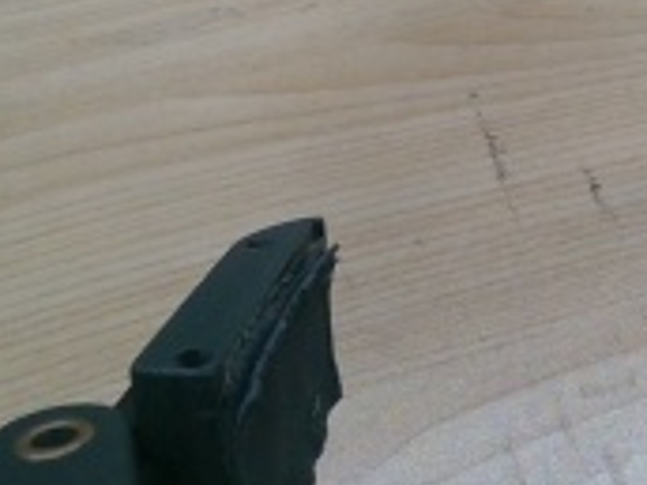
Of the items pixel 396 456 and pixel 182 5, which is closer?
pixel 396 456

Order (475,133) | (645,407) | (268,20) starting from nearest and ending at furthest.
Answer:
(645,407) → (475,133) → (268,20)

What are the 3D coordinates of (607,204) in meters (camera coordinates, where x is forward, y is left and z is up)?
(0.190, -0.069, 0.009)

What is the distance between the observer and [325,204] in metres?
0.20

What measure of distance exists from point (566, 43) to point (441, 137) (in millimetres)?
46

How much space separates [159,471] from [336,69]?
6.61 inches

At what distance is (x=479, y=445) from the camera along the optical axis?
16.8 cm

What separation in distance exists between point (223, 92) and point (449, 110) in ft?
0.20

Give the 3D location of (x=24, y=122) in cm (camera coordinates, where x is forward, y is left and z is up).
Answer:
(23.5, 7.7, 3.2)

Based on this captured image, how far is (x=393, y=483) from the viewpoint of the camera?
0.551 ft

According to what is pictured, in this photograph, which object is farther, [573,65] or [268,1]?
[268,1]

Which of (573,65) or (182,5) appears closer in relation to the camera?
(573,65)

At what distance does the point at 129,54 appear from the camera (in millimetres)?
241

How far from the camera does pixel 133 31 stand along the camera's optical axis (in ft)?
0.81

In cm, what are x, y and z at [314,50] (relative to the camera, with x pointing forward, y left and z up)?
(23.1, 0.2, 5.4)

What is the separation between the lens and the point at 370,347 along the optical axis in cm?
18.4

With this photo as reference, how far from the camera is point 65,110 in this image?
23.5 centimetres

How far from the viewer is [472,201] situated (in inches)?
7.78

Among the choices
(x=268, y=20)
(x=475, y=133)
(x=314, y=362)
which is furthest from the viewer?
(x=268, y=20)

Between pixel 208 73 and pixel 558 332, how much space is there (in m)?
0.12

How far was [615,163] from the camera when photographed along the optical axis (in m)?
0.20

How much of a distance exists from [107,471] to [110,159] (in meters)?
0.17

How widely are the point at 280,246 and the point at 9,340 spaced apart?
0.418 feet
